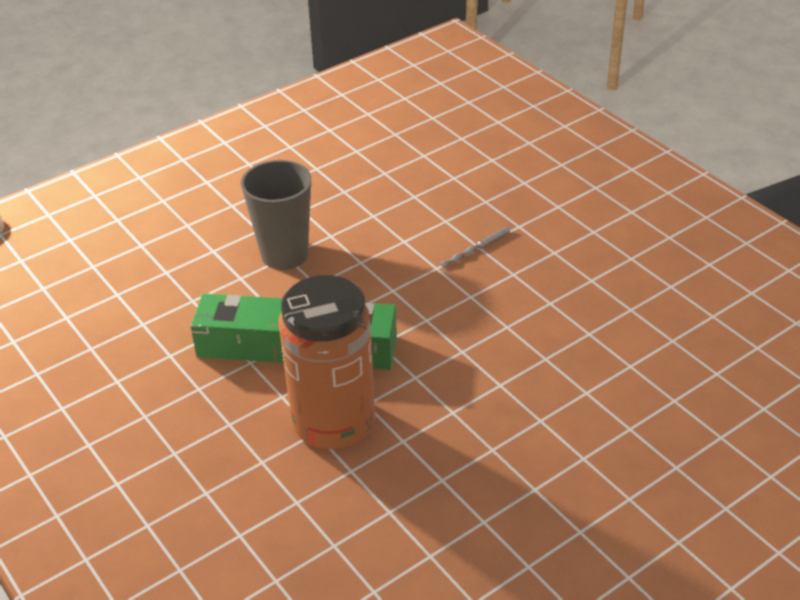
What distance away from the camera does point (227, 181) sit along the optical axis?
1363 millimetres

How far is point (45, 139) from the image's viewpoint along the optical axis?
9.781ft

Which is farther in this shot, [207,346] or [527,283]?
[527,283]

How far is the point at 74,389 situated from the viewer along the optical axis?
112.2cm

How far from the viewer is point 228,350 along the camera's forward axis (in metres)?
1.138

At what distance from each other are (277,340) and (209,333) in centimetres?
6.5

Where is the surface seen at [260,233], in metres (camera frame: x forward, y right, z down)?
(1.213, -0.142, -0.068)

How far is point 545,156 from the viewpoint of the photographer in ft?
4.541

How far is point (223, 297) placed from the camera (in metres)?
1.150

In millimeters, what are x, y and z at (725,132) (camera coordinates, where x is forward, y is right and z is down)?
(2932, 799, -411)

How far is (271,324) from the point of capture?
1120 mm

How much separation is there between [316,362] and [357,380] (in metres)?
0.046

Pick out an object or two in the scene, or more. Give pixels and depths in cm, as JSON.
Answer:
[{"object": "jar", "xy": [328, 361], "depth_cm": 98.0}]

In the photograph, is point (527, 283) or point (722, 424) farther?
point (527, 283)

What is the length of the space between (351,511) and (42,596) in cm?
25.7

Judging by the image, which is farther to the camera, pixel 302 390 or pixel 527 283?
pixel 527 283

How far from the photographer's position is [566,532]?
3.234 ft

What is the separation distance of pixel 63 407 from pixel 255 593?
0.284 meters
